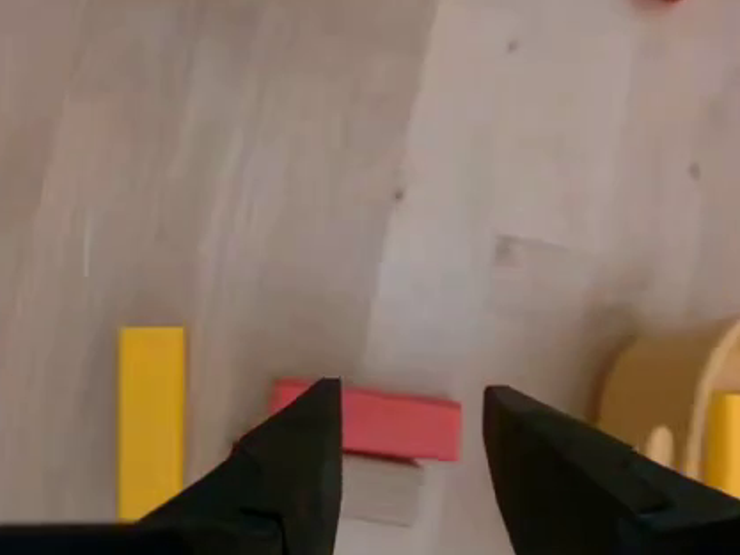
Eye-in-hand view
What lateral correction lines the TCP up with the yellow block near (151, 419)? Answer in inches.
3.5 left
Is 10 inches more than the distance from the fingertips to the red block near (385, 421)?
Yes
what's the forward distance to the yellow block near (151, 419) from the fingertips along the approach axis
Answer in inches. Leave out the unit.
3.6
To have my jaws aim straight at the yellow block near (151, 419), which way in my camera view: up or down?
down
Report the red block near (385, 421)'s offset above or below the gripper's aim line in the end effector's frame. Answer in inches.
2.7 down
